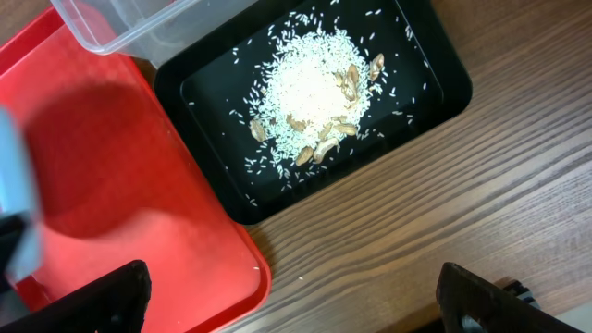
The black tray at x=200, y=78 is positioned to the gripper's left.
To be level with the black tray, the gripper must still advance 271 millimetres.
